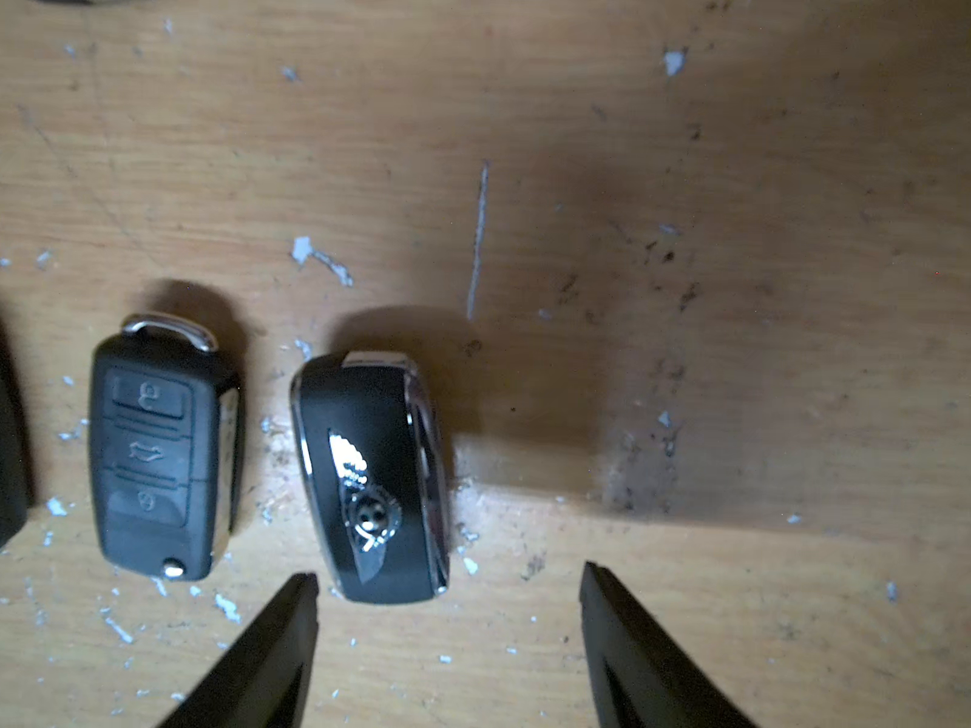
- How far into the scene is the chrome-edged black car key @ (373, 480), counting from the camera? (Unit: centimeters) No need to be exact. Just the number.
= 9
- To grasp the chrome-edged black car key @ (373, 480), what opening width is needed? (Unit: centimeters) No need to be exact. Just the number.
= 3
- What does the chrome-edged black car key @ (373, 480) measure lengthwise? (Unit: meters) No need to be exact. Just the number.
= 0.06
